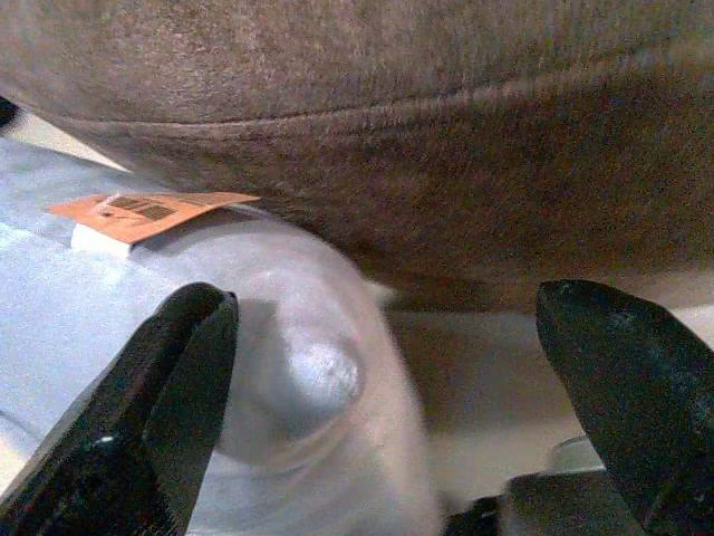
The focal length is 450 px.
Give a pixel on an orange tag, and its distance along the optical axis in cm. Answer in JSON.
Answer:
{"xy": [144, 210], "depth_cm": 13.2}

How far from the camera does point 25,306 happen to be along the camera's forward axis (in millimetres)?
123

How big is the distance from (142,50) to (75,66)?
0.041 meters

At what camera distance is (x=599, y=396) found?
0.263 ft

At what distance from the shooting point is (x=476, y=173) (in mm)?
122

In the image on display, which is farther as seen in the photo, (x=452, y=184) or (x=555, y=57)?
(x=452, y=184)

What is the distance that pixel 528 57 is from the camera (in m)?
0.087

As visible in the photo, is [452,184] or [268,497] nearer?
[268,497]

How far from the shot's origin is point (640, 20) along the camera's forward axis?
0.078 meters

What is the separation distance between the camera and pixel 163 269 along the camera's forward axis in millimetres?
116

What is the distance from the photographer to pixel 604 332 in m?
0.077

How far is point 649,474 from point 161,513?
7.3cm

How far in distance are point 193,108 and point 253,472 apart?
0.100 metres

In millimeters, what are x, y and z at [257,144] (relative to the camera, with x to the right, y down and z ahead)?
(-29, -34, 131)

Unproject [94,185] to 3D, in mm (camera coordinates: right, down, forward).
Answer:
(-106, -31, 181)

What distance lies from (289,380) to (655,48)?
9.5cm

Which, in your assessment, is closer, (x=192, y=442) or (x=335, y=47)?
(x=192, y=442)

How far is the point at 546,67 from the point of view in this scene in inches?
3.44
